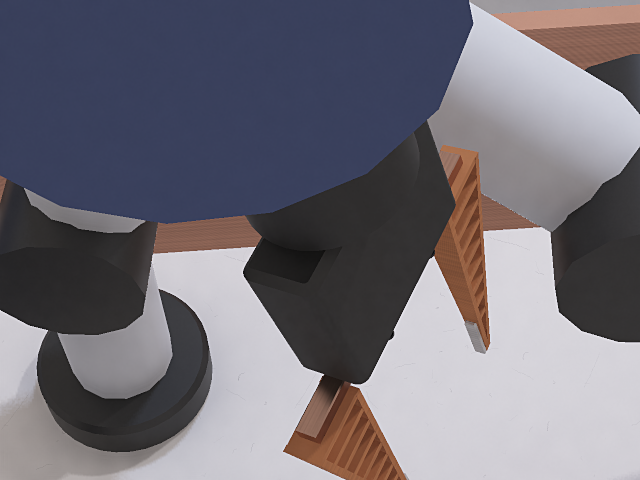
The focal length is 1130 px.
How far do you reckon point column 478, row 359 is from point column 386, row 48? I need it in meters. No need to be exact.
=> 0.64 metres
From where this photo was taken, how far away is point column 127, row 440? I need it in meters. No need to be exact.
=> 0.78 metres
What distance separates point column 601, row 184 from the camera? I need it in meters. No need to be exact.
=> 0.50 metres
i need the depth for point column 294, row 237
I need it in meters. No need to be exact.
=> 0.32 metres
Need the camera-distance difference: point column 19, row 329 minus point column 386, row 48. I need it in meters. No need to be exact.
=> 0.64 metres
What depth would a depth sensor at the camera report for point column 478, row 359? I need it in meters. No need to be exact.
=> 0.84 metres
